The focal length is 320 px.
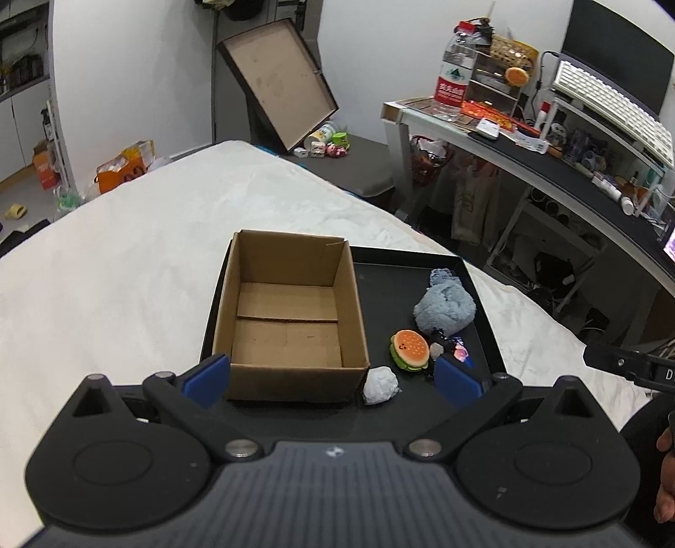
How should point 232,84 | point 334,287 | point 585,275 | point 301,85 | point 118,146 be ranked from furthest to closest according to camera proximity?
point 232,84 → point 118,146 → point 301,85 → point 585,275 → point 334,287

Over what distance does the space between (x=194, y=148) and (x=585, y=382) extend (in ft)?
6.809

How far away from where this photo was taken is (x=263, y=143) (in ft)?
2.901

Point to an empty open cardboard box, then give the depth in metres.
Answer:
(291, 312), 0.440 metres

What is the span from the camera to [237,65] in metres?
0.700

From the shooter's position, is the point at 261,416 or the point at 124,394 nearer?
the point at 124,394

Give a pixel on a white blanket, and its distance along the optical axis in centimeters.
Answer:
(126, 261), 48.3 centimeters

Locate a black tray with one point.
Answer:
[405, 282]

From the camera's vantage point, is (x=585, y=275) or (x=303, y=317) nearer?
(x=303, y=317)

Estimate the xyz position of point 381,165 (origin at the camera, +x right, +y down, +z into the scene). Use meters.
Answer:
(0.155, -0.364, 0.934)

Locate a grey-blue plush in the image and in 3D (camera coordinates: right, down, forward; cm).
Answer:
(445,310), at (15.8, 4.1, 42.0)

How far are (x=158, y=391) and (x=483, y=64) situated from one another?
945 millimetres

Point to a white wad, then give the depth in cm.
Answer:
(380, 384), 35.9 cm

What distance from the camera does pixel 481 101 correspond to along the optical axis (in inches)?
27.09

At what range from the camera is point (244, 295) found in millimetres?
447

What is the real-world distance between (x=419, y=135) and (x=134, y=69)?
1.420 meters

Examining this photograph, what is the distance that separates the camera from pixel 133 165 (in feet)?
4.018

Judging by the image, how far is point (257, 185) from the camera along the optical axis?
0.699 metres

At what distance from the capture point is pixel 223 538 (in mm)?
34

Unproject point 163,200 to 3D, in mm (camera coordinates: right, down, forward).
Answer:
(-387, -185, 628)

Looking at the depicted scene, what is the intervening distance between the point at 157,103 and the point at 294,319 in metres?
1.608

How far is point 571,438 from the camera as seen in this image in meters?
0.051

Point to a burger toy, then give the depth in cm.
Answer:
(409, 350), 40.0 cm
